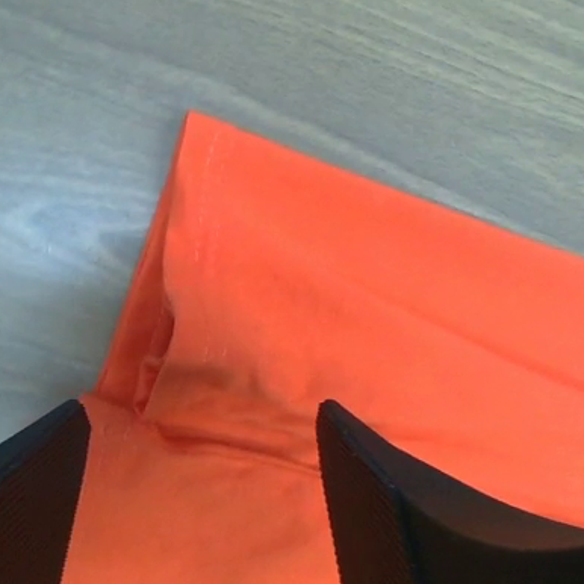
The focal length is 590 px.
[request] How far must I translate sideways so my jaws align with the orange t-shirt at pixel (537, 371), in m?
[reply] right by 0.128 m
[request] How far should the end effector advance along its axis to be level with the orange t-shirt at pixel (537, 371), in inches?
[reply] 2.1 in
